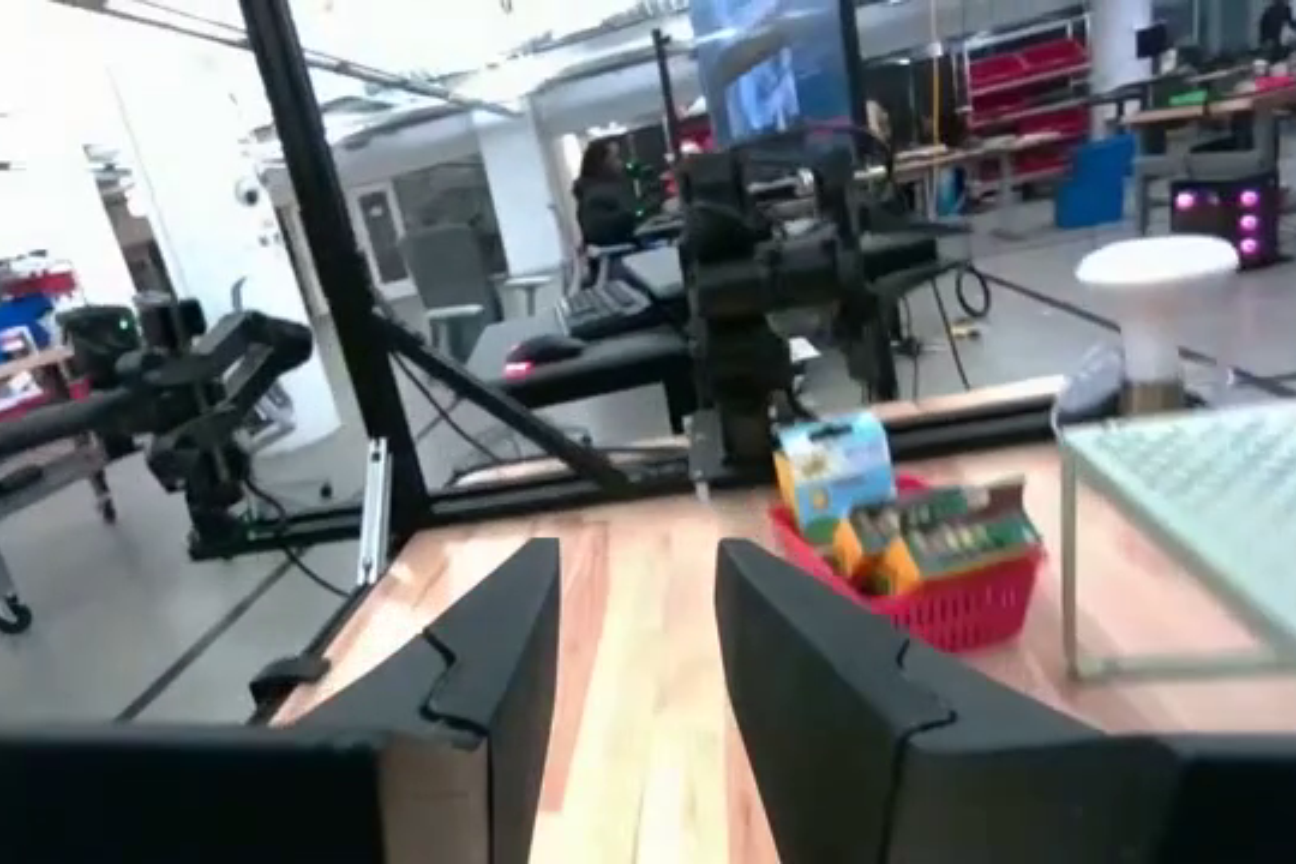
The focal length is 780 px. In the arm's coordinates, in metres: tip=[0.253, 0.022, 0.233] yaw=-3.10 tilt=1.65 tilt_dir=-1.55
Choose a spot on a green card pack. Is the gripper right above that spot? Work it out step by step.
Green card pack: at (966, 526)
Where the gripper would land: below the image
Error right in the image ≈ 0.179 m
Error up in the image ≈ 0.293 m
Image right, in the arm's axes = (cos(yaw), sin(yaw)) = (cos(-3.10), sin(-3.10)) = (-0.999, -0.042)
Image up, in the arm's axes = (-sin(yaw), cos(yaw)) = (0.042, -0.999)
Move = error right × image right + error up × image up = 0.179 × (-0.999, -0.042) + 0.293 × (0.042, -0.999) = (-0.167, -0.300) m
New position = tip + move = (0.253, 0.022) + (-0.167, -0.300) = (0.086, -0.278) m
Length of the move = √((-0.167)² + (-0.300)²) = 0.343 m
Lined up (within 0.02 m)? 0.343 ≥ 0.02, so no
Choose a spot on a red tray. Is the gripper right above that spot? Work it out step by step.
Red tray: at (946, 608)
Where the gripper would land: below the image
Error right in the image ≈ 0.164 m
Error up in the image ≈ 0.290 m
Image right, in the arm's axes = (cos(yaw), sin(yaw)) = (cos(-3.10), sin(-3.10)) = (-0.999, -0.042)
Image up, in the arm's axes = (-sin(yaw), cos(yaw)) = (0.042, -0.999)
Move = error right × image right + error up × image up = 0.164 × (-0.999, -0.042) + 0.290 × (0.042, -0.999) = (-0.152, -0.297) m
New position = tip + move = (0.253, 0.022) + (-0.152, -0.297) = (0.101, -0.275) m
Length of the move = √((-0.152)² + (-0.297)²) = 0.334 m
Lined up (within 0.02 m)? 0.334 ≥ 0.02, so no
